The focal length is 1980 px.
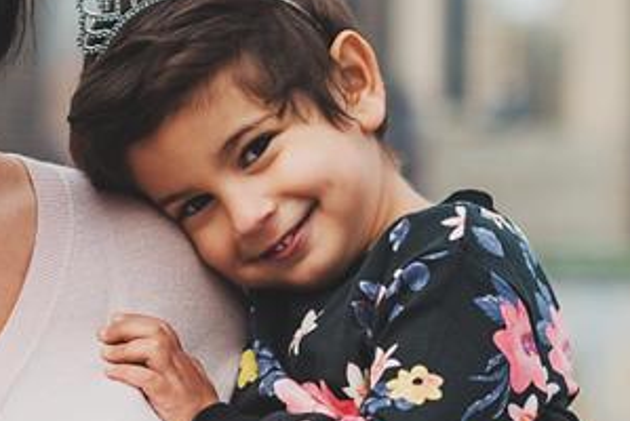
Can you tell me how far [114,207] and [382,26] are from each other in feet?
40.2

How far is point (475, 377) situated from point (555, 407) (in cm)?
15

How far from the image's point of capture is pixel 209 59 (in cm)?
171

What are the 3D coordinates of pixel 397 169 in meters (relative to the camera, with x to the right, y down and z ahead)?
(0.08, -0.04, 1.84)

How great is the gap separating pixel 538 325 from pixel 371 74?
299mm

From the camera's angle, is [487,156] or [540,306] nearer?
[540,306]

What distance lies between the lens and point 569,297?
14009 millimetres

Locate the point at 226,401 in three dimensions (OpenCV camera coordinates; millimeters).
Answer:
(-80, 172, 1787)

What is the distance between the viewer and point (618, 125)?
2372 inches

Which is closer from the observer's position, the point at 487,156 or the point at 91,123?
the point at 91,123

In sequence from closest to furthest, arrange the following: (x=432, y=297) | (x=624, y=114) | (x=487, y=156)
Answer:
(x=432, y=297) < (x=487, y=156) < (x=624, y=114)

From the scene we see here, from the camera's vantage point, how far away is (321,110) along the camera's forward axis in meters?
1.74

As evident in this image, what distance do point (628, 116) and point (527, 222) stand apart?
1550 cm

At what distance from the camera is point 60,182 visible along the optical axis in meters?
1.82

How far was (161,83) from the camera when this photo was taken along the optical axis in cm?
170

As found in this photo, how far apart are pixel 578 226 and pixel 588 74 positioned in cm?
1234

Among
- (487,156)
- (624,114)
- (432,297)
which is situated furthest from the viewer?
(624,114)

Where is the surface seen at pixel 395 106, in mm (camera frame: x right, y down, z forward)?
(87, -113, 2147)

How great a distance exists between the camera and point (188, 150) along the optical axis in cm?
172

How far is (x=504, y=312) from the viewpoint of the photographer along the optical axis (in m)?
1.61

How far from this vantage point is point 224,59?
5.63 feet

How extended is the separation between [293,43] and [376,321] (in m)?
0.26
